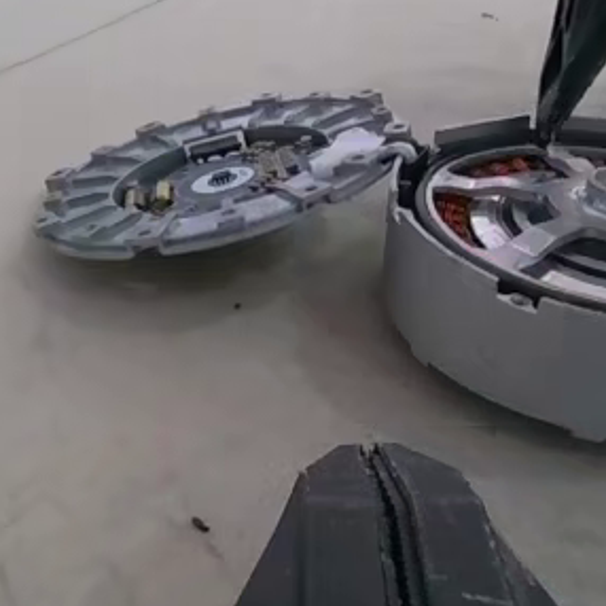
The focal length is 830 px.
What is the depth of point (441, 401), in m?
0.172
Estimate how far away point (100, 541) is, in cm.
13.8
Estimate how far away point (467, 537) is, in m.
0.071
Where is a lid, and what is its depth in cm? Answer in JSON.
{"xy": [219, 179], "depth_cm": 19.9}
